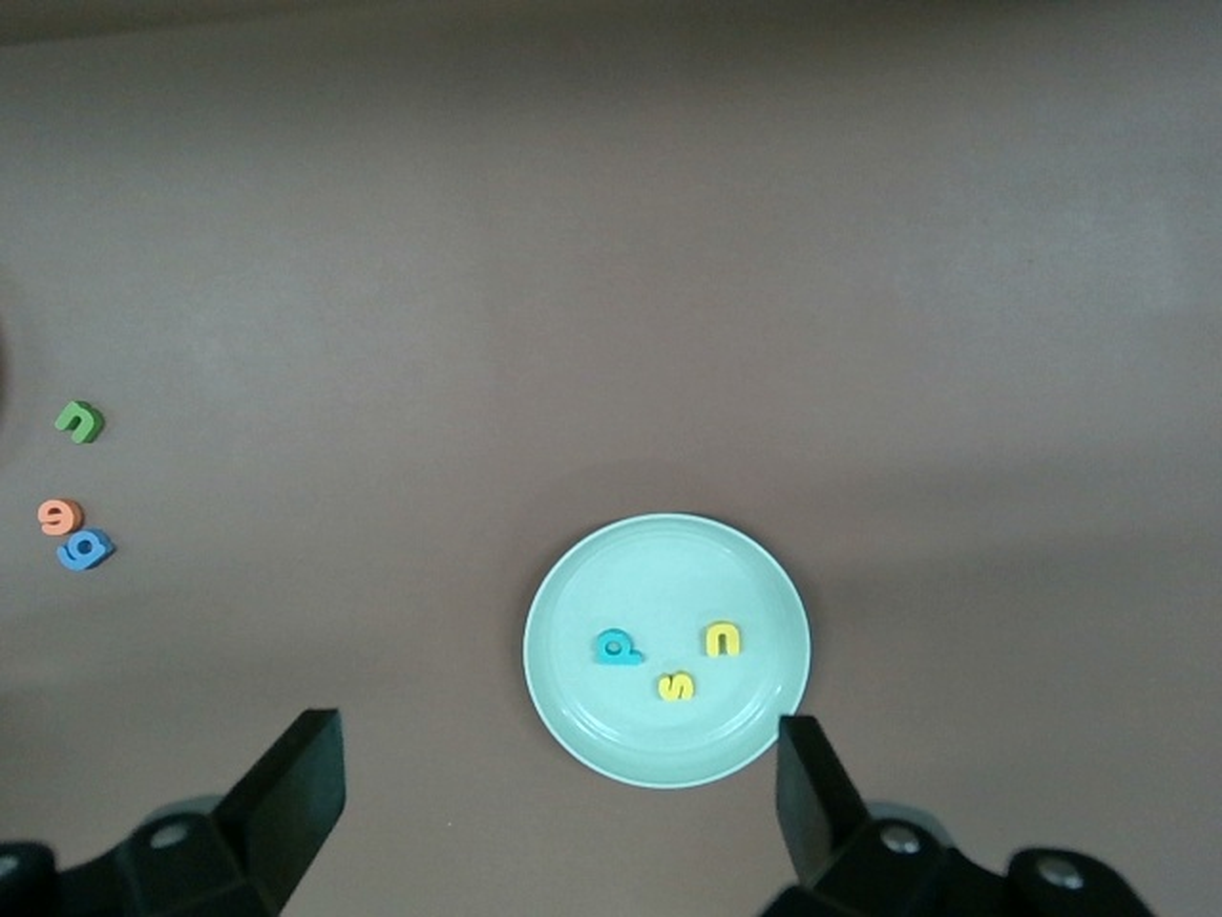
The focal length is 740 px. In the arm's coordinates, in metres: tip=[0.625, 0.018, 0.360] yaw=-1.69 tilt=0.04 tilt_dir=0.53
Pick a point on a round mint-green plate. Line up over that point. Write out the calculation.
Round mint-green plate: pixel (625, 610)
Going straight down, the gripper lands at: (609, 504)
Gap right in the picture ≈ 0.011 m
Gap up in the picture ≈ -0.075 m
Picture right, in the arm's axes = (cos(yaw), sin(yaw)) = (cos(-1.69), sin(-1.69)) = (-0.119, -0.993)
Picture up, in the arm's axes = (-sin(yaw), cos(yaw)) = (0.993, -0.119)
Move = gap right × picture right + gap up × picture up = 0.011 × (-0.119, -0.993) + (-0.075) × (0.993, -0.119) = (-0.076, -0.002) m
New position = tip + move = (0.625, 0.018) + (-0.076, -0.002) = (0.549, 0.016) m
Length of the move = √((-0.076)² + (-0.002)²) = 0.076 m
Lined up before the move (within 0.02 m)? 0.076 ≥ 0.02, so no
